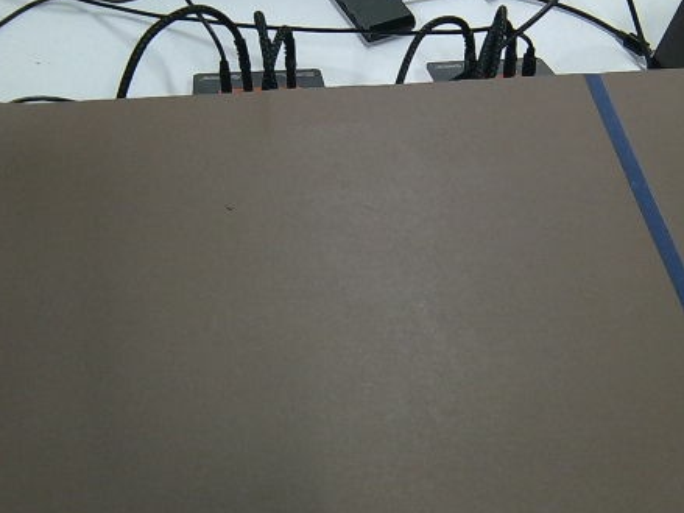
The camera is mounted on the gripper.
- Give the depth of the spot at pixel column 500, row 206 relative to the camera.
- About 0.367 m.
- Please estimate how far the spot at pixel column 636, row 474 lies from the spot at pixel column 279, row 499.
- It's about 0.146 m.
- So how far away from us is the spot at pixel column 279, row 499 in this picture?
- About 0.278 m.
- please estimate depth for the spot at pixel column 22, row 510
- The camera is 0.271 m from the spot at pixel column 22, row 510.
